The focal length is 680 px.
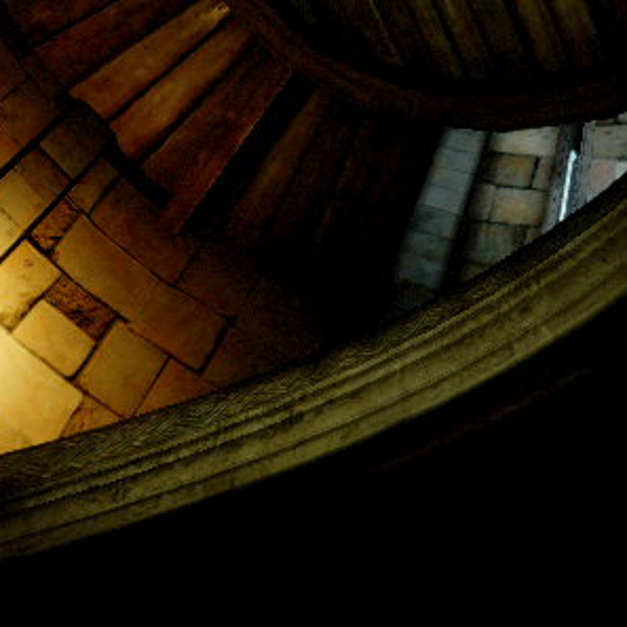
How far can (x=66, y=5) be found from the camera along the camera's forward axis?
529cm

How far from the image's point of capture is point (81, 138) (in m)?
5.99

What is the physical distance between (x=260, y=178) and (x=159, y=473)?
3695 mm

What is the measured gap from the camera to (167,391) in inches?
230

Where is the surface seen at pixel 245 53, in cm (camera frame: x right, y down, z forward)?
(-52, -205, 512)

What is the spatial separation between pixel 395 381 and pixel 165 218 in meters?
3.70

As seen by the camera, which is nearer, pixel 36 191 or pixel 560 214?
pixel 36 191

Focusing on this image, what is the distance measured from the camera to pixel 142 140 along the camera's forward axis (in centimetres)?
624

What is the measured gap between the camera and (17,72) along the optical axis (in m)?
5.66

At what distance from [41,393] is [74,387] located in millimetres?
281

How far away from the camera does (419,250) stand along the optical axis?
23.7 ft

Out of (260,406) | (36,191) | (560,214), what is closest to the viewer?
(260,406)

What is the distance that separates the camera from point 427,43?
433 centimetres

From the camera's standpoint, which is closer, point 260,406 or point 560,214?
point 260,406

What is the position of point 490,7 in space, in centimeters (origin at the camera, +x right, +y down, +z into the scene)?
(106, -183, 403)

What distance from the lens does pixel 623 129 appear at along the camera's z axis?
8361mm

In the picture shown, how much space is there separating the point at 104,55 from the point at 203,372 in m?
2.97

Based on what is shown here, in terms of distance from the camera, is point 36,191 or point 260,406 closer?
point 260,406

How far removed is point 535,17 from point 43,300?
13.9 feet

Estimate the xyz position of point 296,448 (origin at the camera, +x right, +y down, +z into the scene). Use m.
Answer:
(-0.10, 0.57, 3.17)

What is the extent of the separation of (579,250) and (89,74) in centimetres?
446

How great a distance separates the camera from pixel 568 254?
346 centimetres

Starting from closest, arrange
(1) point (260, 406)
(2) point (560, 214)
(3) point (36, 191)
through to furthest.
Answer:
(1) point (260, 406)
(3) point (36, 191)
(2) point (560, 214)
